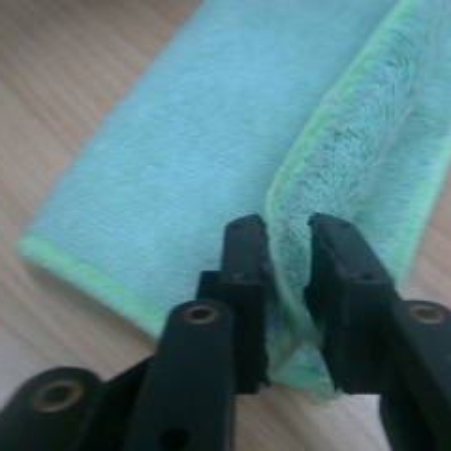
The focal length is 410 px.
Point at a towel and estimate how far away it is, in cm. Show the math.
Location: (292, 117)
Edges: (155, 60), (424, 226)
Size in pixels = √((424 - 155)² + (226 - 60)²) = 316 px
True size ≈ 12.5 cm
Depth = focal length × true size / size in pixels = 410 × 12.5 / 316 = 16.2 cm
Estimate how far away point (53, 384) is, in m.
0.056
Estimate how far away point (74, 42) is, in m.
0.184
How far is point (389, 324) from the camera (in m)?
0.068
